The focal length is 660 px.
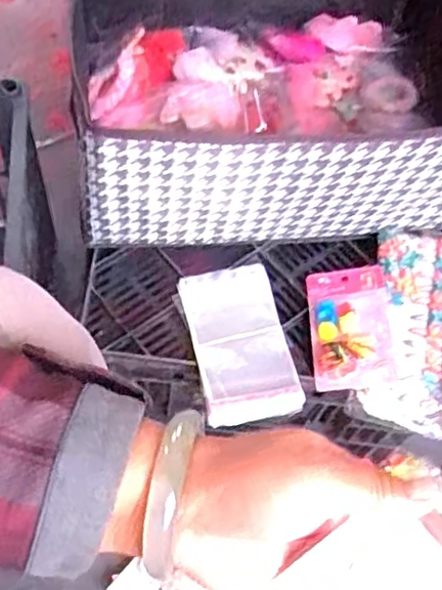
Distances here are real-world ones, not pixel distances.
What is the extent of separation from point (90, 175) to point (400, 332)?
35.1 centimetres

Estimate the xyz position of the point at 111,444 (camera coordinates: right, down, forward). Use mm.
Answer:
(-46, 62, 269)

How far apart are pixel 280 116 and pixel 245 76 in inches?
2.39

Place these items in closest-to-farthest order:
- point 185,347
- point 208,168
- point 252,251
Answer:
1. point 208,168
2. point 185,347
3. point 252,251

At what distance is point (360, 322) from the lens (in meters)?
0.687

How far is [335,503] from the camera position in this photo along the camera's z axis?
26.3 cm

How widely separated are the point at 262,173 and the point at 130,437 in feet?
1.287

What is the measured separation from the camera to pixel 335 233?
752mm

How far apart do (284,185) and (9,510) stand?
45.0 cm

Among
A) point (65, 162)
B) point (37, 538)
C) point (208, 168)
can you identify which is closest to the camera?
point (37, 538)

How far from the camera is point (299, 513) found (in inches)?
10.40

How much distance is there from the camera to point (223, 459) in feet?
0.885

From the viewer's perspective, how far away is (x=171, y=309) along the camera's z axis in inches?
27.74

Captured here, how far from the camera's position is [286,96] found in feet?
2.565

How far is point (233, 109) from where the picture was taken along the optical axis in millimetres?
720

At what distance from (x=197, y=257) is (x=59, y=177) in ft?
1.581

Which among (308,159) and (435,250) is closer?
(308,159)

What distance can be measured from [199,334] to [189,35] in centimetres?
37.3

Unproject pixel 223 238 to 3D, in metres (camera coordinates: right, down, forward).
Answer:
(0.002, -0.060, 0.724)

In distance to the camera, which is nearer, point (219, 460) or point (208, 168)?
point (219, 460)

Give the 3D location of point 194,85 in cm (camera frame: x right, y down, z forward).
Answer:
(-2.9, -22.3, 73.4)

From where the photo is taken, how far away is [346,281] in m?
0.721

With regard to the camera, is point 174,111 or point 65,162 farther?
point 65,162
